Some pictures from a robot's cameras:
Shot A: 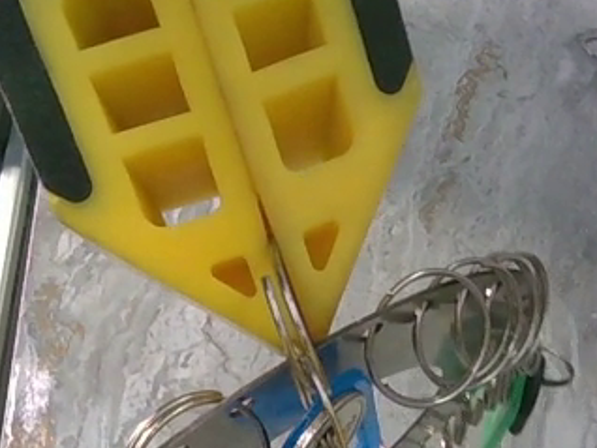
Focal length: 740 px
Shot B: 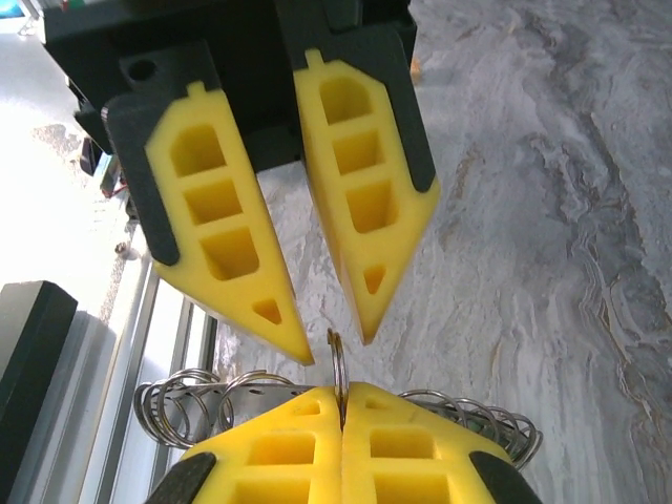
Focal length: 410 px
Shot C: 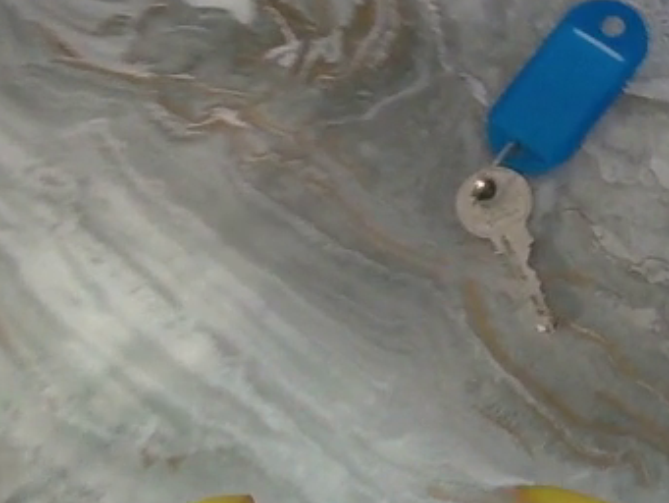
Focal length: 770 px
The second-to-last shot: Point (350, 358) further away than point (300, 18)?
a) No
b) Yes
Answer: b
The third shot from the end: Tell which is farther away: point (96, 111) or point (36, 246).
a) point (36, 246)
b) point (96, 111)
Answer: a
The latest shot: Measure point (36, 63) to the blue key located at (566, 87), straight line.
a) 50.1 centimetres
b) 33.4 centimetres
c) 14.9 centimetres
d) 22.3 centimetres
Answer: c
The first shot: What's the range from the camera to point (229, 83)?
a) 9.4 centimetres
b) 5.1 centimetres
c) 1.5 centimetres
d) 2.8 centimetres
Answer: a
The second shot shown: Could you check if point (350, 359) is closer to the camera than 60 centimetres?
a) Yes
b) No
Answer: a
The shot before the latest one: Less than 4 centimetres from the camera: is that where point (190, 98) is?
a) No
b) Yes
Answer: a
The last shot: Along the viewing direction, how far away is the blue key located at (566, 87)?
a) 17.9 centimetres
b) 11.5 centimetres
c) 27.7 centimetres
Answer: a
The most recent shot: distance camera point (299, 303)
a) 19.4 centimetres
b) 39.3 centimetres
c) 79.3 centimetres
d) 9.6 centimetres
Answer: a
